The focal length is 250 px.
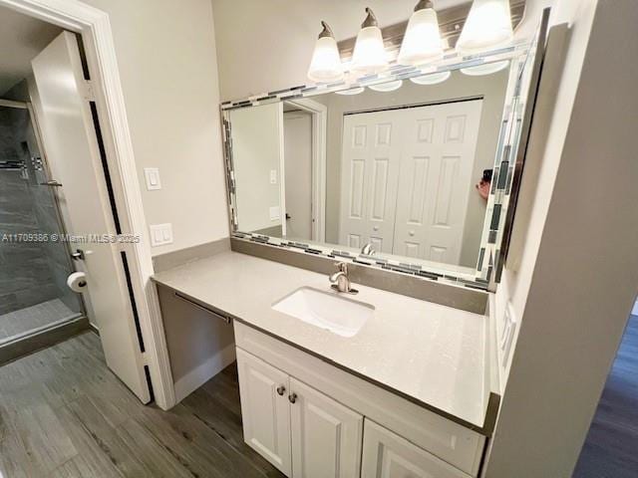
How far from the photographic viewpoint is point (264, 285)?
128 centimetres

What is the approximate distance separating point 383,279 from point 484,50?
95 centimetres

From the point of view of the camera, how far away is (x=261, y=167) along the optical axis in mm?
1685

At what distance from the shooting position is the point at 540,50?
52 cm

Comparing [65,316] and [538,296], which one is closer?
[538,296]

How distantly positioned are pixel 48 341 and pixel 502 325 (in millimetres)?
3108

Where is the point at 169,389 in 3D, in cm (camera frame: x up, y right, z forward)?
(-92, -91, 154)

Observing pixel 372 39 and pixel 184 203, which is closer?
pixel 372 39

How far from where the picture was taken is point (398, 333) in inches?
35.8

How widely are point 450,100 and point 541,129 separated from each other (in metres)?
0.55

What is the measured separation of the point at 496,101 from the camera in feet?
2.99

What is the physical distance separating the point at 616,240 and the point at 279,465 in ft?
4.66

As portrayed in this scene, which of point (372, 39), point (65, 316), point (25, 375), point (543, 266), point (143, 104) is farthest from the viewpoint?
point (65, 316)

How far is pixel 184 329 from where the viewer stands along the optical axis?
1.59 m

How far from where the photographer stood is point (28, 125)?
6.98ft

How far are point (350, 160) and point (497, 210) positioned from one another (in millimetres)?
699

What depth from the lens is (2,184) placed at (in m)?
2.38

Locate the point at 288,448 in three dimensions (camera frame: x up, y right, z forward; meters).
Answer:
(-0.89, -0.13, 1.07)

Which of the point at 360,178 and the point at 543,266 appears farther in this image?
the point at 360,178

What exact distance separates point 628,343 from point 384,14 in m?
3.47

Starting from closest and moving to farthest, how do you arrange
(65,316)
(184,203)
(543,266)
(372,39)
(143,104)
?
(543,266), (372,39), (143,104), (184,203), (65,316)

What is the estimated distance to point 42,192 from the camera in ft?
7.60

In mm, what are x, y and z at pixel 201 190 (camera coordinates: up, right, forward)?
(300, -726, 1565)
